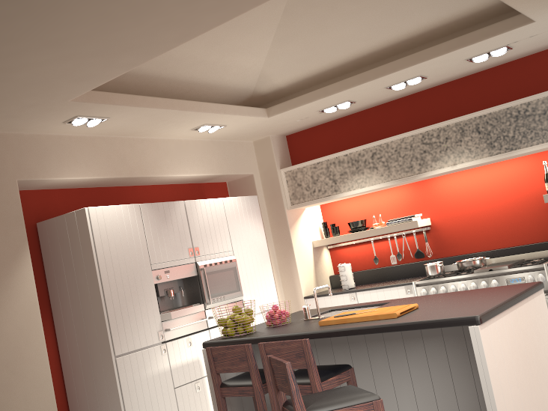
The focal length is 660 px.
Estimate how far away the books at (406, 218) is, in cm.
768.6
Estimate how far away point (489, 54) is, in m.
6.022
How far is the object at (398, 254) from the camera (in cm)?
792.3
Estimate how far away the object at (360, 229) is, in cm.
811.0
